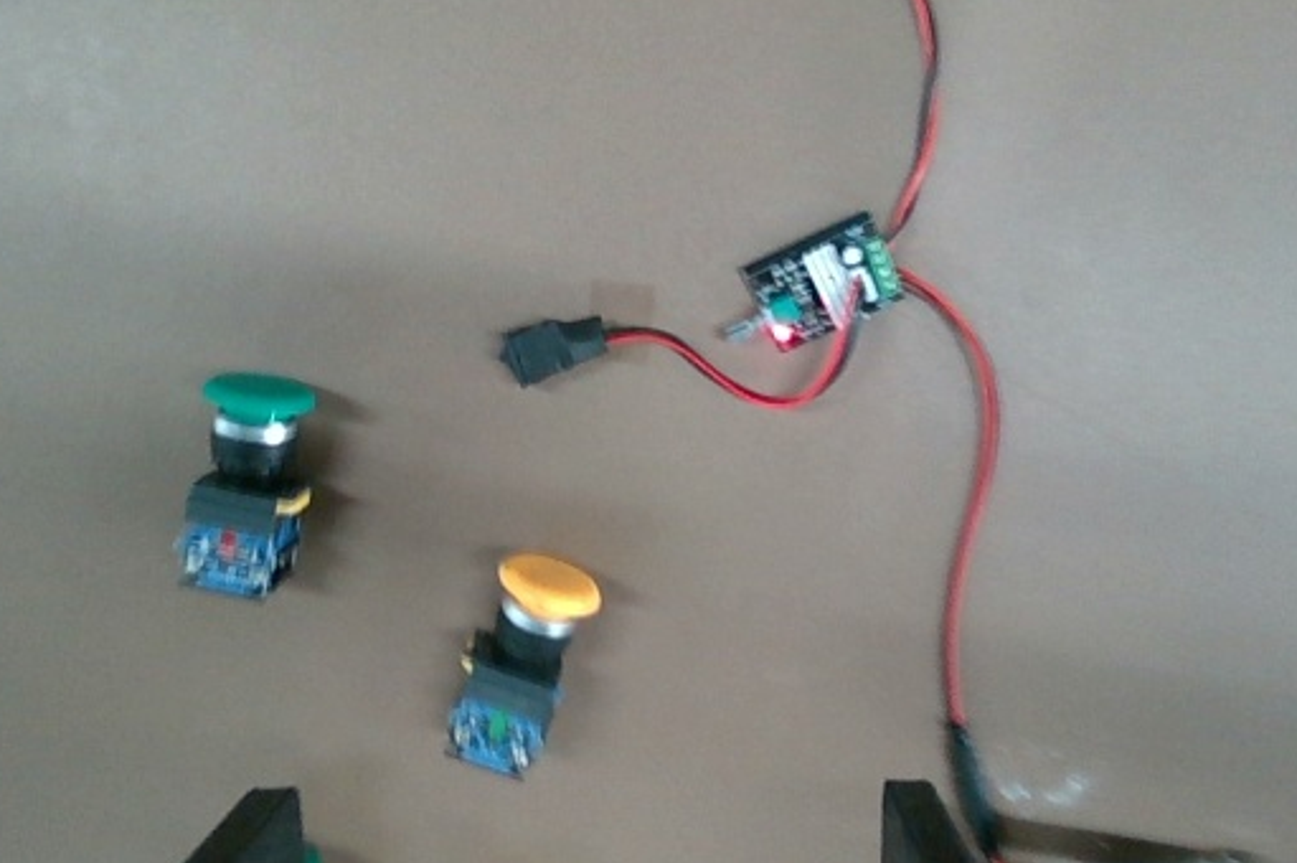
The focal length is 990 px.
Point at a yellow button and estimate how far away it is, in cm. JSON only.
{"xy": [546, 587], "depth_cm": 35.8}
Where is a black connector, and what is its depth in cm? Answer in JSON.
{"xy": [541, 349], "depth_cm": 36.0}
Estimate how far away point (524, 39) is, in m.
0.352
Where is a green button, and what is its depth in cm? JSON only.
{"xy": [250, 397], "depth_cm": 35.0}
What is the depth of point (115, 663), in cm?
39.4
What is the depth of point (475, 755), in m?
0.370
